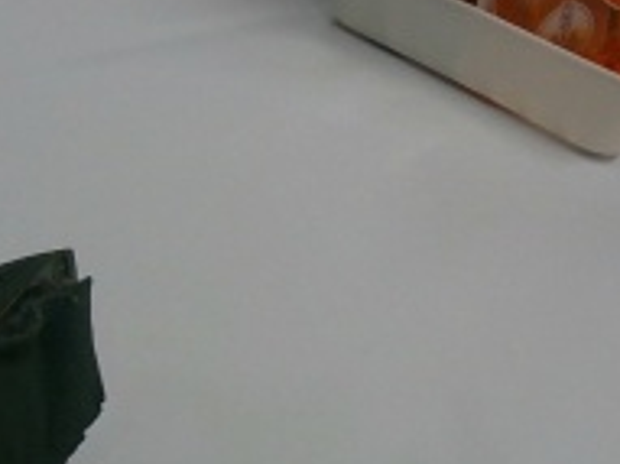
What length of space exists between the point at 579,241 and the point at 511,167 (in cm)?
6.2

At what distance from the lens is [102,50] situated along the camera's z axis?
0.370 m

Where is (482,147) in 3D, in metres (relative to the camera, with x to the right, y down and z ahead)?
(0.093, -0.045, 0.378)

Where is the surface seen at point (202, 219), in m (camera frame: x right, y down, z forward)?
(-0.041, -0.005, 0.274)

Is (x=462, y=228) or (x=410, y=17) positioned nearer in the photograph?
(x=462, y=228)

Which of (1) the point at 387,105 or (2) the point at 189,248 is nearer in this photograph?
(2) the point at 189,248

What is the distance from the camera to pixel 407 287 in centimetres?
26.8

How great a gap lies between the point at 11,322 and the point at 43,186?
0.212 m

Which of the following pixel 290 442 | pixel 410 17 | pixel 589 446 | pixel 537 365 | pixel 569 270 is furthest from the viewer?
pixel 410 17

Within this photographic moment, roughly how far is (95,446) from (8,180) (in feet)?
0.407

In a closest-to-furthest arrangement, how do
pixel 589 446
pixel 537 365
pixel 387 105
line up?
pixel 589 446, pixel 537 365, pixel 387 105

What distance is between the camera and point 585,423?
0.229m

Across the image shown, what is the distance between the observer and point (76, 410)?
0.082 meters

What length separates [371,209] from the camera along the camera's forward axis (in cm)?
30.6

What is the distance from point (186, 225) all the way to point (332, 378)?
0.283 feet

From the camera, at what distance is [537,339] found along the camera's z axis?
0.260 metres

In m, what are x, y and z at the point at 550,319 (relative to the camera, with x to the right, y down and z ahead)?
(0.095, 0.035, 0.272)

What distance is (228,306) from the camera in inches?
9.40

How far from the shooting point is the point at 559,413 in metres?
0.230

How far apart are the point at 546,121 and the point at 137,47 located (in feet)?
0.761

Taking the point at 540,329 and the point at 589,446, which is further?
the point at 540,329

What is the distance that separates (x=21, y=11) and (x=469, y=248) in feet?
0.873

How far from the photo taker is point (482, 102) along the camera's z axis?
43.0 centimetres
